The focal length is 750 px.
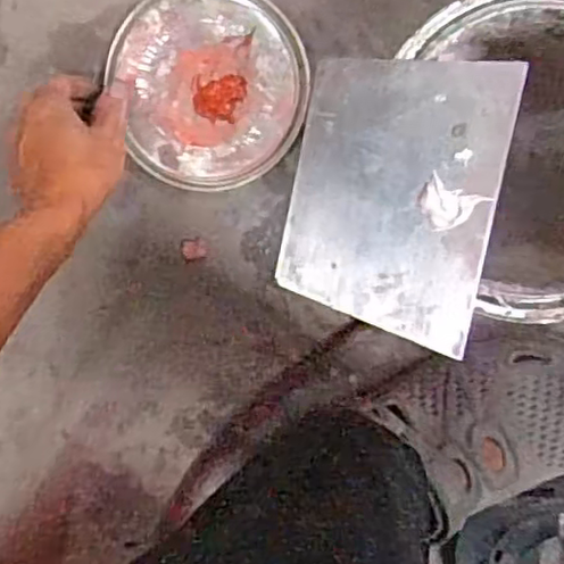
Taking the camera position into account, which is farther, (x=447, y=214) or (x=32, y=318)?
(x=32, y=318)

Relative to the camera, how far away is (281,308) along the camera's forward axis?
596 mm

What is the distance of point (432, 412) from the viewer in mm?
538

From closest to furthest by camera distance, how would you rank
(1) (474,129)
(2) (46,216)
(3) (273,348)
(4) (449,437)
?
(1) (474,129) → (2) (46,216) → (4) (449,437) → (3) (273,348)

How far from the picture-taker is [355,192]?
0.370m

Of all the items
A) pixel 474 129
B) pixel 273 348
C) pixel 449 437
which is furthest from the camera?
pixel 273 348

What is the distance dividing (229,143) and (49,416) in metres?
0.274

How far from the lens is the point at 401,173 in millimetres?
363

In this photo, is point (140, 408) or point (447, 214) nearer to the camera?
point (447, 214)

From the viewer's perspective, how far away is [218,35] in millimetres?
555

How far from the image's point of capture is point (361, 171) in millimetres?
367

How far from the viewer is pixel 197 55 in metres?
0.561

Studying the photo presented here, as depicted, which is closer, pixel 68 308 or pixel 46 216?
pixel 46 216

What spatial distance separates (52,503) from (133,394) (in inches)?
4.50

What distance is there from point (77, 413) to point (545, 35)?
1.522 feet

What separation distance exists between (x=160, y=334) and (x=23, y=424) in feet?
0.463

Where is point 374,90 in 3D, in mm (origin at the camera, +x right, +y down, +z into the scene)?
(46, -95, 361)

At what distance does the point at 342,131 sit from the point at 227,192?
23.0 centimetres

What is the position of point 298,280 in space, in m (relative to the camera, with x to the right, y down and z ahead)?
(0.009, -0.001, 0.381)

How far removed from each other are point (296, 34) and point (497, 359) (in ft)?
0.925

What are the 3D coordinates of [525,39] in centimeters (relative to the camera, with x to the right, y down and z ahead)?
(14.8, -14.7, 43.6)

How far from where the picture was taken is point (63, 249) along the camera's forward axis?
48.0cm

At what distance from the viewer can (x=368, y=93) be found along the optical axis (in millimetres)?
361
